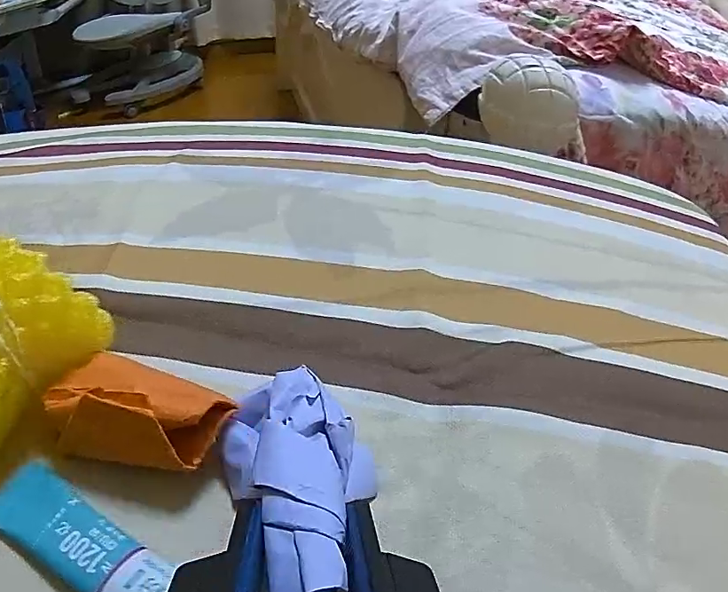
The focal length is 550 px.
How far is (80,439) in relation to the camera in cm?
13.0

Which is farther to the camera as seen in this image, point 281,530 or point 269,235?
point 269,235

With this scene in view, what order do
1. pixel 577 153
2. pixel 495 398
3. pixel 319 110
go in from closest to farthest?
pixel 495 398
pixel 577 153
pixel 319 110

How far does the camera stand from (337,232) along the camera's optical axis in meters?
0.224

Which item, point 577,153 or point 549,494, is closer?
point 549,494

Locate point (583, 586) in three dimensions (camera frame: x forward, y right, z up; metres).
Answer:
(0.117, 0.058, -0.071)

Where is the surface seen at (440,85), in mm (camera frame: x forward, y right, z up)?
(525, 80, 215)

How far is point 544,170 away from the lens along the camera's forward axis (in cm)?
28.9

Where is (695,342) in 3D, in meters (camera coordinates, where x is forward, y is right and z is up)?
(0.192, 0.135, -0.013)

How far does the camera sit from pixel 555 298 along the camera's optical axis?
0.202 m

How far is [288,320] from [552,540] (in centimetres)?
10.8

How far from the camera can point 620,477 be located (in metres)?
0.143

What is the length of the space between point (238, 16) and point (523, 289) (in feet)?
8.902

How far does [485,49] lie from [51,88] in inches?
93.77

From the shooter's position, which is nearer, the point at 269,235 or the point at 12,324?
the point at 12,324

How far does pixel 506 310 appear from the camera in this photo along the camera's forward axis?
0.635ft

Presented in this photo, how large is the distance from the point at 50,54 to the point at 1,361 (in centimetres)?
278.8

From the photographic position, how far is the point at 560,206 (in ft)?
0.850

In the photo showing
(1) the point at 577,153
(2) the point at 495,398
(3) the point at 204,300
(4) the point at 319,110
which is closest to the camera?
(2) the point at 495,398

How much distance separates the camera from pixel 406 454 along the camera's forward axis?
0.145m

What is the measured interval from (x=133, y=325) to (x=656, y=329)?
0.196 meters

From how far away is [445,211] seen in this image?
0.243 meters

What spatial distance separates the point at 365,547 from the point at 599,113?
53.1cm
